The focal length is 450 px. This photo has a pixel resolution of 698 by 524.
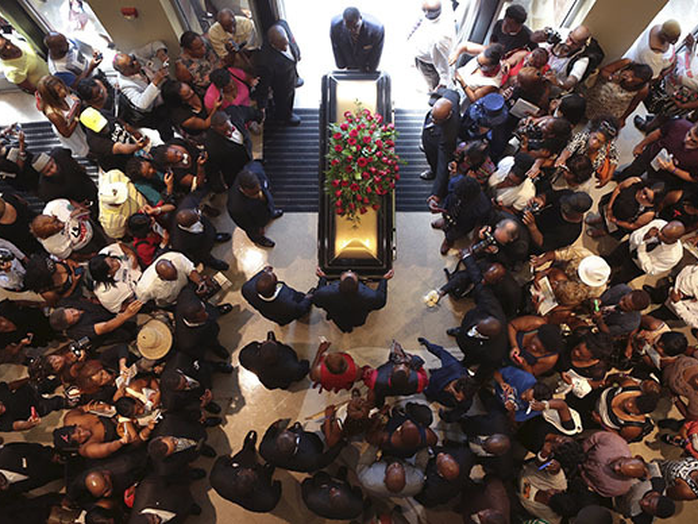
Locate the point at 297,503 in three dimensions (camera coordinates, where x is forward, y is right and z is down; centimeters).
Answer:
(476, -54, 253)

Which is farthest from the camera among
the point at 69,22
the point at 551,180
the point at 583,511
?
the point at 69,22

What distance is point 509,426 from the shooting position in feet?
13.4

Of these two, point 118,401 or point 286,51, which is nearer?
point 118,401

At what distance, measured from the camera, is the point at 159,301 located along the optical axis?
4395mm

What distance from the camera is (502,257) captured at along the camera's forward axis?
14.6ft

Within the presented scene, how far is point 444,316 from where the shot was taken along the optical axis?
5399mm

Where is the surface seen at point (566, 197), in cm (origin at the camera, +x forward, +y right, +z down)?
(421, 200, -59)

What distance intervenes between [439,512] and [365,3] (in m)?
6.78

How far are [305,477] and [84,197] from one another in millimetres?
3805

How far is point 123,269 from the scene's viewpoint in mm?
4323

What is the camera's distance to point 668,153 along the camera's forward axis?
478 centimetres

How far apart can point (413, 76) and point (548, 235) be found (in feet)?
10.7

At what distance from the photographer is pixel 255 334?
535cm

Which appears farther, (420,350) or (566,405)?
(420,350)

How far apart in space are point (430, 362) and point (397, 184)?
7.70 feet

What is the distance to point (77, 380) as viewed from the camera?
395 centimetres

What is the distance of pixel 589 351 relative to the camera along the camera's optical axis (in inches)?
155

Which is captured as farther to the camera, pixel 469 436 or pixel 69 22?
pixel 69 22

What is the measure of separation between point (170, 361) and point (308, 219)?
247 centimetres

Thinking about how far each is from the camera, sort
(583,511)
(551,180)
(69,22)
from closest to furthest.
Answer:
(583,511) → (551,180) → (69,22)

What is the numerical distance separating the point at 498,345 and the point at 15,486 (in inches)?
173

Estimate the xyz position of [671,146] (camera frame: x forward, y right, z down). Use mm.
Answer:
(4733, 3323, -1191)
